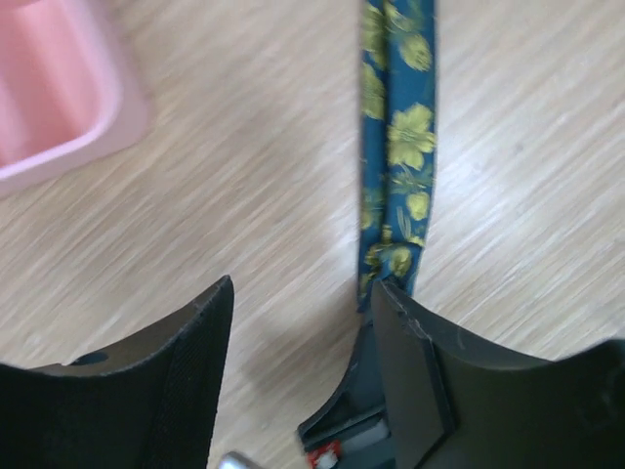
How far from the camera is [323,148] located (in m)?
0.28

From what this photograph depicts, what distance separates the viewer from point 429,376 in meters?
0.08

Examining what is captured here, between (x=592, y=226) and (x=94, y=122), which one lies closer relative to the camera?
(x=94, y=122)

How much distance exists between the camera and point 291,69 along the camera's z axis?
0.27 m

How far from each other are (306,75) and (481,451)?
0.26 meters

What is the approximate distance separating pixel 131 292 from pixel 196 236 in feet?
0.22

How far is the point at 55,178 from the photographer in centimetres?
27.2

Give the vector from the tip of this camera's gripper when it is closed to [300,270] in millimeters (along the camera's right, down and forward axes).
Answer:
(-7, 7, 145)

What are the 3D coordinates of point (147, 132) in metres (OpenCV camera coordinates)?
(-0.118, -0.074, 0.272)

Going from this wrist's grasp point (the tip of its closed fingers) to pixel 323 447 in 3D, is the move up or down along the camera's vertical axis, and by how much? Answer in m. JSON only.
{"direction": "down", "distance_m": 0.102}

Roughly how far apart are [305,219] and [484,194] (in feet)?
0.46

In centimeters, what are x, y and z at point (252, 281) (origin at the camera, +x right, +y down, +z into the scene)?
(-4.7, 3.4, 29.3)

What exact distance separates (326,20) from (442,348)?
0.26m

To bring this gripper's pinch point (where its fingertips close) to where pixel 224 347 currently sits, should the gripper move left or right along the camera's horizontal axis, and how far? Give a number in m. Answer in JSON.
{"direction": "left", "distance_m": 0.026}

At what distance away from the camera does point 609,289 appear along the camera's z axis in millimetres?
309

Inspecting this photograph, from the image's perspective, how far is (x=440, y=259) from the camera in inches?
11.75

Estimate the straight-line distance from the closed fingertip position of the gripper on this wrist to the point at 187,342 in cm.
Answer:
6.6

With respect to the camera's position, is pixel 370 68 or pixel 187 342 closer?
pixel 187 342

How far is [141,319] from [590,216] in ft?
1.18

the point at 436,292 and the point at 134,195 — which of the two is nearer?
the point at 134,195

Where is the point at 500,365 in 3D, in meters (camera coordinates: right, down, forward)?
(0.031, 0.021, 0.063)

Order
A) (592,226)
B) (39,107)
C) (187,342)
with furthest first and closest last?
(592,226) > (39,107) > (187,342)

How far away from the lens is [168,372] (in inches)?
3.04

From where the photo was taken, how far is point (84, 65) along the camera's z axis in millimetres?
258

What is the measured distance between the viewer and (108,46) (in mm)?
226

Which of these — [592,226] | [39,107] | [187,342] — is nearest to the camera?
[187,342]

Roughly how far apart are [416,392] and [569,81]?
297mm
